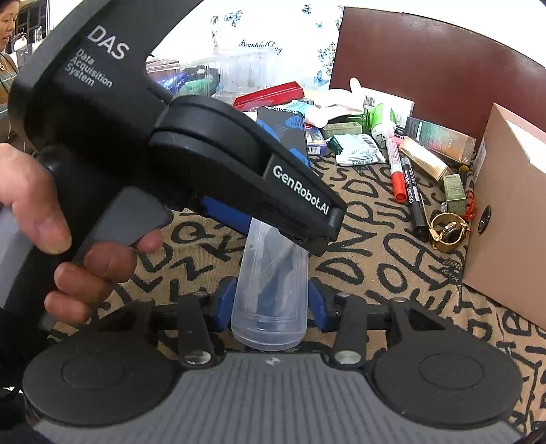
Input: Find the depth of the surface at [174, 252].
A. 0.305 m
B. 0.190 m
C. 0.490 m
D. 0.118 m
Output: B
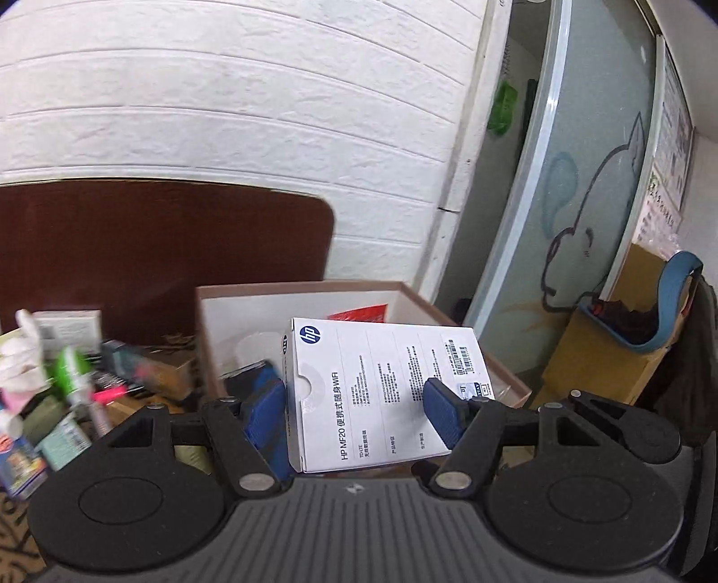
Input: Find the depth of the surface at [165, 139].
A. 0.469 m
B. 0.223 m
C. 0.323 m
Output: C
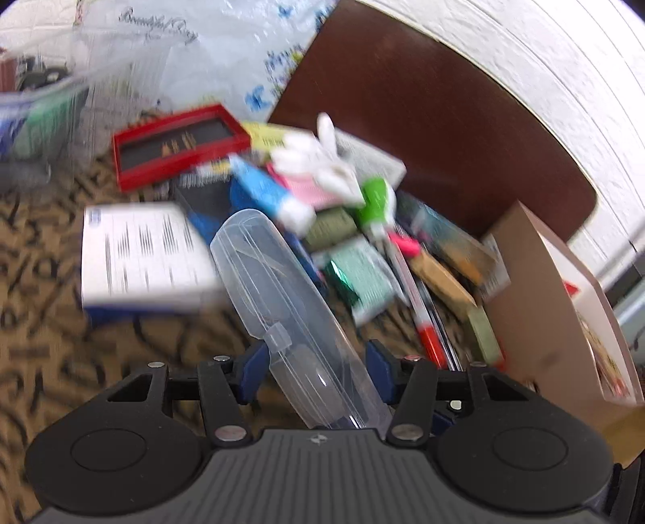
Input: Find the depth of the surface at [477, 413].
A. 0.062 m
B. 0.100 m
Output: A
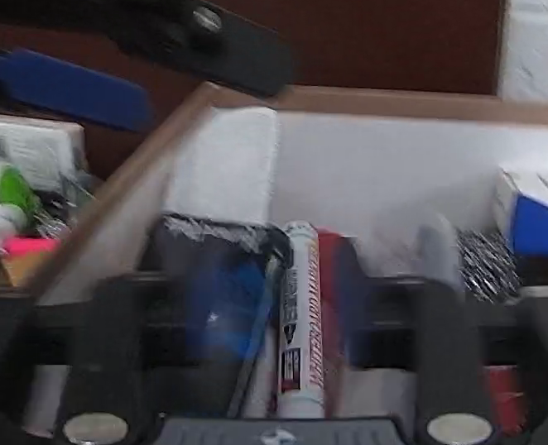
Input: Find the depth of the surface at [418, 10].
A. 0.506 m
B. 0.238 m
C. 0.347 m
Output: C
